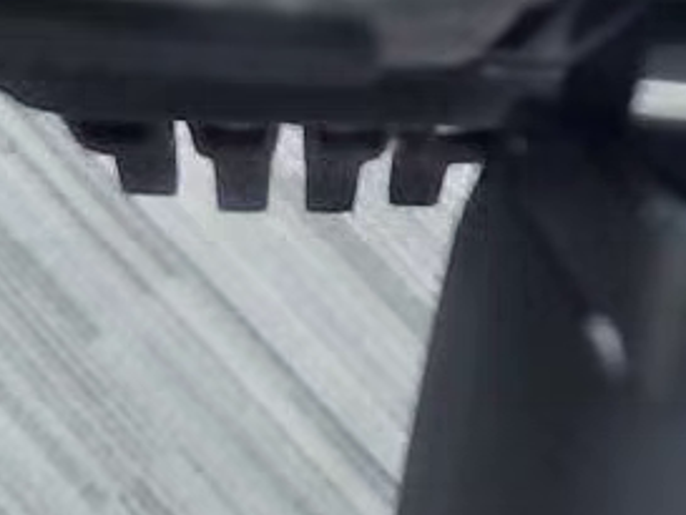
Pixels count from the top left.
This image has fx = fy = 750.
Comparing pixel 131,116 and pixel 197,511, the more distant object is pixel 197,511.
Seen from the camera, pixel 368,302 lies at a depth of 60.5 cm.
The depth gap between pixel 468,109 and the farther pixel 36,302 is 43.8 cm.
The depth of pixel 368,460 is 55.9 cm.
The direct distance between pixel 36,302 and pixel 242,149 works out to 44.8 cm.
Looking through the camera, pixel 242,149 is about 10.8 cm away.
